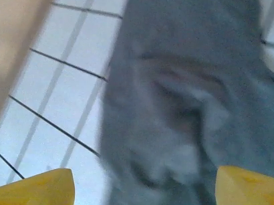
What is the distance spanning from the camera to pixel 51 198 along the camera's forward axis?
0.245 ft

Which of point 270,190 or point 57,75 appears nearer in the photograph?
point 270,190

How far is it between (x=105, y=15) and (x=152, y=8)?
0.09m

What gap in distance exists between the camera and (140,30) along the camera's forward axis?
1.235ft

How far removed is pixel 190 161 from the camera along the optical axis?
0.29m

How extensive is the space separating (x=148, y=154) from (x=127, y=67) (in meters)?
0.13

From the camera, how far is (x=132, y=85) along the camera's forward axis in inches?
14.24

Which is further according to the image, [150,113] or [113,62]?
[113,62]

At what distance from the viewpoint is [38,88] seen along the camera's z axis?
18.50 inches

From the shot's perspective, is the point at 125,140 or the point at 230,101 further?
the point at 125,140

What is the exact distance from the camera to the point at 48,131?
1.419 feet

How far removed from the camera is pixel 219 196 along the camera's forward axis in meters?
0.09

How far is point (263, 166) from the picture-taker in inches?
10.07

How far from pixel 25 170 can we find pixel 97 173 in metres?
0.15

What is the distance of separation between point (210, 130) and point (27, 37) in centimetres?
43.8

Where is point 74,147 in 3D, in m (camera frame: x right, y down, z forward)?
(-0.092, 0.066, 0.394)

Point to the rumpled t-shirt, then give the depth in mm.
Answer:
(192, 87), 312 mm

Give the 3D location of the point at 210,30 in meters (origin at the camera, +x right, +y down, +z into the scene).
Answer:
(0.091, -0.089, 0.318)
